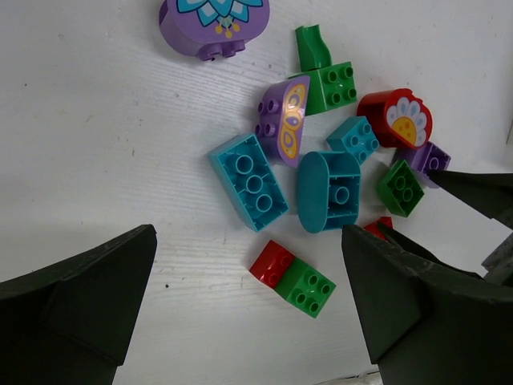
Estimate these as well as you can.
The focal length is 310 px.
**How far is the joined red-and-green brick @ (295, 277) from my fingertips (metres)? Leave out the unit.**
0.102

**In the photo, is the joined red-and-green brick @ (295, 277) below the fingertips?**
yes

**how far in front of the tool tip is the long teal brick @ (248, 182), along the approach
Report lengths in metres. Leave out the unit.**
0.068

